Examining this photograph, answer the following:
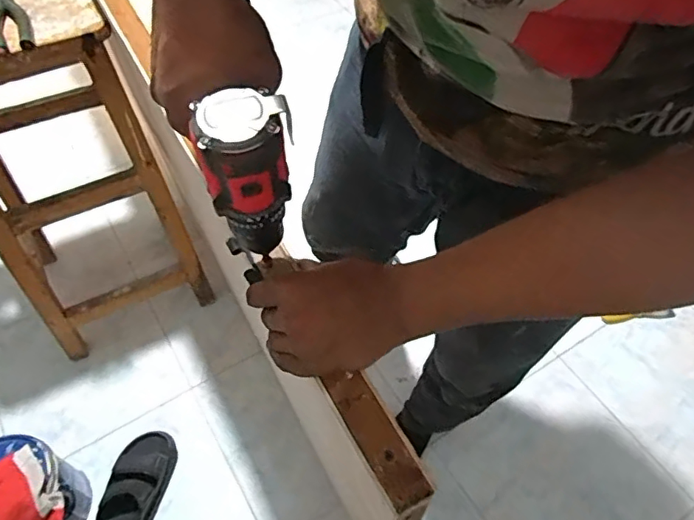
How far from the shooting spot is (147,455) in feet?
3.77

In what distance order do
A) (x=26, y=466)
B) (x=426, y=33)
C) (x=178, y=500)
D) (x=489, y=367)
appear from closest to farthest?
(x=426, y=33), (x=489, y=367), (x=26, y=466), (x=178, y=500)

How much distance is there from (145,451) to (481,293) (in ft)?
3.34

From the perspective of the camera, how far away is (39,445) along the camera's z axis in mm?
1001

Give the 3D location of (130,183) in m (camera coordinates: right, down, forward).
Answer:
(-0.417, -0.148, 1.037)

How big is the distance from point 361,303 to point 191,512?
920 mm

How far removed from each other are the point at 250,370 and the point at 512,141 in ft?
3.34

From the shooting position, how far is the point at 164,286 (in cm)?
129.7

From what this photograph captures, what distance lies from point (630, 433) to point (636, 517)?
0.18 metres

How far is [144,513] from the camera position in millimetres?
1084

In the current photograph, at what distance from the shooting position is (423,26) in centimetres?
33.3

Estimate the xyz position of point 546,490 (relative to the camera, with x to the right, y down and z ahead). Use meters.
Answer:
(0.424, 0.490, 1.167)

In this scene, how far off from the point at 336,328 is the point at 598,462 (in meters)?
1.05

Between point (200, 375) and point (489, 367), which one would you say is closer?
point (489, 367)

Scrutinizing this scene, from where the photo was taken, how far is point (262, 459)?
118.9 centimetres

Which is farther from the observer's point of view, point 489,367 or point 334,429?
point 334,429

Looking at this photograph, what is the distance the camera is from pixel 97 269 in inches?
60.85

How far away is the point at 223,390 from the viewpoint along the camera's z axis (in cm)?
127.2

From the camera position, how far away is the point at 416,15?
331mm

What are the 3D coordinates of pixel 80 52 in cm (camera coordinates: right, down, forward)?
(-39.8, -31.1, 80.0)

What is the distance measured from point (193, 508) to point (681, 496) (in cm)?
102.6

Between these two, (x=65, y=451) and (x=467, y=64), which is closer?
(x=467, y=64)

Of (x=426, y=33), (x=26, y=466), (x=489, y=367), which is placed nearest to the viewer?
(x=426, y=33)
